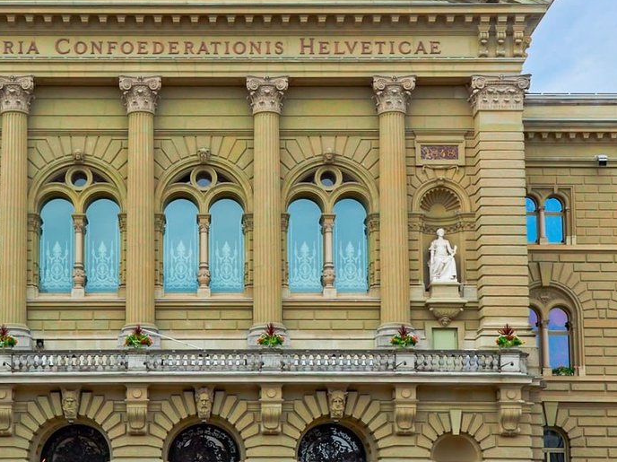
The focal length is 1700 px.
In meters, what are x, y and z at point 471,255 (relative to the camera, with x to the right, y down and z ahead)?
(5.50, 0.81, 58.04)

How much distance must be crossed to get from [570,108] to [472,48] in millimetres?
8368

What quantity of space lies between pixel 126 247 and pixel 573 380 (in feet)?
58.6

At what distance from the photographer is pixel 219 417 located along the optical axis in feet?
182

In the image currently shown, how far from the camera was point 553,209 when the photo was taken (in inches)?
2539

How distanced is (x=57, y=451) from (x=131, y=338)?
4716 mm

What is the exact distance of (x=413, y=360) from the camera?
5525cm

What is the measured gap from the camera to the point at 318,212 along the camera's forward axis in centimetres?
5854

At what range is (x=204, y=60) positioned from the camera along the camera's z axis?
188ft

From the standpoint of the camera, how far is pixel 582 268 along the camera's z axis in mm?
64088

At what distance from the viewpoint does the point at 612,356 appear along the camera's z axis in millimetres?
63850

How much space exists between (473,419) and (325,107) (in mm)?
11619

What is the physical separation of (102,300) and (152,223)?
3116 millimetres

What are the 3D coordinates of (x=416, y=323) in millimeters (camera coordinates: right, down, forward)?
(3609, 3081, 57484)

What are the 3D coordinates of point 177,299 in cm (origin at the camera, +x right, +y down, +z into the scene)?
(-442, 229, 5710)

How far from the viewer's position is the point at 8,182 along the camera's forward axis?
5631 centimetres

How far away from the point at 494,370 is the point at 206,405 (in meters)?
9.36

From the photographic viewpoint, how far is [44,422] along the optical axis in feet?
180
